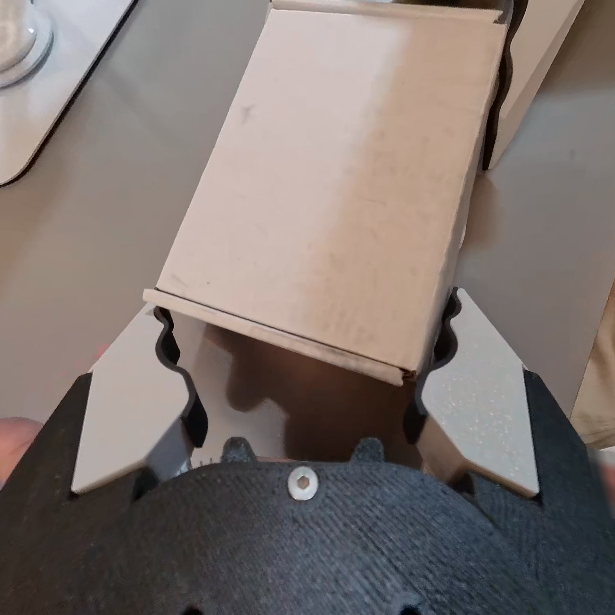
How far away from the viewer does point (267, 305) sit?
From the viewpoint of this photo, point (267, 305) is 3.7 inches away.
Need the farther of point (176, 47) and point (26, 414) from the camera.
Between point (176, 47) and point (26, 414), the greater distance from the camera belongs to point (176, 47).
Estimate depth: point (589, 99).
Point (589, 99) lies at roughly 5.9 inches from the camera.
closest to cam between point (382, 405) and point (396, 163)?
From the camera's viewpoint, the closer of point (382, 405) and point (396, 163) is point (396, 163).
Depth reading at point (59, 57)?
Measured from the camera, point (59, 57) is 8.2 inches away.
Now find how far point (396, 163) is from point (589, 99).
The segment joining point (589, 99) and point (396, 163) has a length of 6.0 inches.
